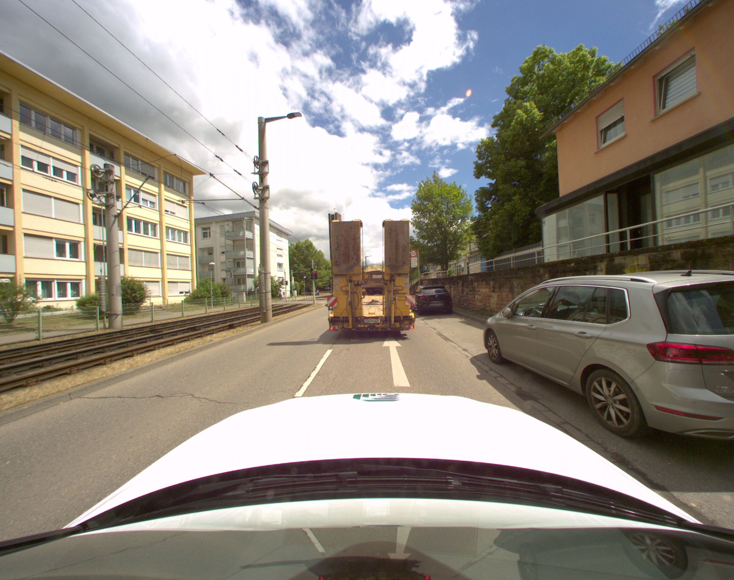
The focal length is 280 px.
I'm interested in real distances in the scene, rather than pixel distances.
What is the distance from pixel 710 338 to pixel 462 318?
33.2 ft

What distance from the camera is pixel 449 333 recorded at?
891 centimetres

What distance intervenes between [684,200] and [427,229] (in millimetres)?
17574

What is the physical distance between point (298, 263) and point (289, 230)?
1545 centimetres

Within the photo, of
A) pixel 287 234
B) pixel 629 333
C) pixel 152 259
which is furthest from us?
pixel 287 234

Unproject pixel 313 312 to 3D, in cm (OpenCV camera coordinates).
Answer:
(-339, 139, 1821)

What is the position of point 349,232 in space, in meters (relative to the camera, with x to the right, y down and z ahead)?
(-0.49, -1.65, 8.18)

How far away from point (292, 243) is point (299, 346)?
207 ft

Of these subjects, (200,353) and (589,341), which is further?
(200,353)

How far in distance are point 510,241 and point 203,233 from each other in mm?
49100

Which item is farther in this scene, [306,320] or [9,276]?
[9,276]

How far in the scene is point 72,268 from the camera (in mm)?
19652

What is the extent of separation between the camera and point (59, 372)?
6.13 m

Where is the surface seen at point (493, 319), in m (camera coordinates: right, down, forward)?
(2.44, 0.56, 5.42)

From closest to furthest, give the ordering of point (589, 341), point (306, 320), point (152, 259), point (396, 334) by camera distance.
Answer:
point (589, 341) → point (396, 334) → point (306, 320) → point (152, 259)

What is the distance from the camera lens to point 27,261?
56.8ft

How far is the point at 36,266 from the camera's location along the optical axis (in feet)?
58.1

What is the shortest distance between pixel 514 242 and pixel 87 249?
94.4 feet

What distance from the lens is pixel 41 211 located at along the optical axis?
713 inches

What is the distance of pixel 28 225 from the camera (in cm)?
1740

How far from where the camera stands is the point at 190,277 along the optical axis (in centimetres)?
3031

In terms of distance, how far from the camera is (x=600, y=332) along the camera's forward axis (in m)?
2.94

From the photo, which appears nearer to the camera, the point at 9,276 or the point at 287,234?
the point at 9,276
